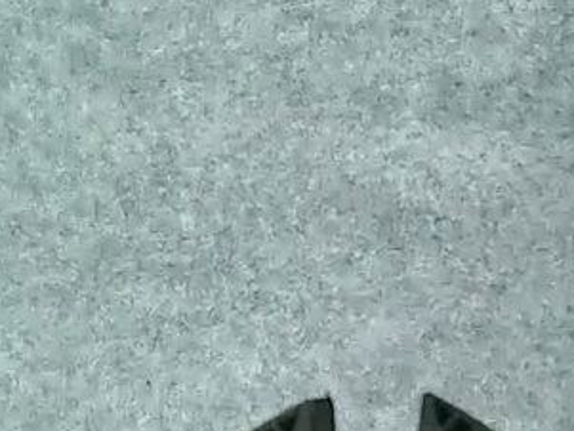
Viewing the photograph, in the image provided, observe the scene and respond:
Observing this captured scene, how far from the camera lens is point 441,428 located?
0.390 ft

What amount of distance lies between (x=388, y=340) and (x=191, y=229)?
0.08m

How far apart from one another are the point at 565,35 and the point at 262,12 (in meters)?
0.10

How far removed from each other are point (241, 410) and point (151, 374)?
3.5 cm

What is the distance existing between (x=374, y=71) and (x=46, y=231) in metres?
0.13

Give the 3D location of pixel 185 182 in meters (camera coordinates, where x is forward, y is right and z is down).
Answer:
(0.309, -0.035, -0.011)

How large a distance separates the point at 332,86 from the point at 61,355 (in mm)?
137

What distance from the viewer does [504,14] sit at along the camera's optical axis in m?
0.28

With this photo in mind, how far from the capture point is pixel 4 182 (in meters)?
0.33

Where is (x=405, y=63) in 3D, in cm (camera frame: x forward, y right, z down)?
(28.6, 3.9, -5.0)

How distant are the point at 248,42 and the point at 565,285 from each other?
0.443 ft

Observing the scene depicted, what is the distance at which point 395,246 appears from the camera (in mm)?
284

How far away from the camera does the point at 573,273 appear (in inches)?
10.42

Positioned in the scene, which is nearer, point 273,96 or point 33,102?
point 273,96

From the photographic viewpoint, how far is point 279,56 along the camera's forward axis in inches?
11.82

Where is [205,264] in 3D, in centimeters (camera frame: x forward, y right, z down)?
(30.6, -2.8, 1.7)

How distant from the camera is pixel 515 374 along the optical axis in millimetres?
268

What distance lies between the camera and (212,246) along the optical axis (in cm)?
30.5

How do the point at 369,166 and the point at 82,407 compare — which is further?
the point at 82,407

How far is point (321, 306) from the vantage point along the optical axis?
0.956ft
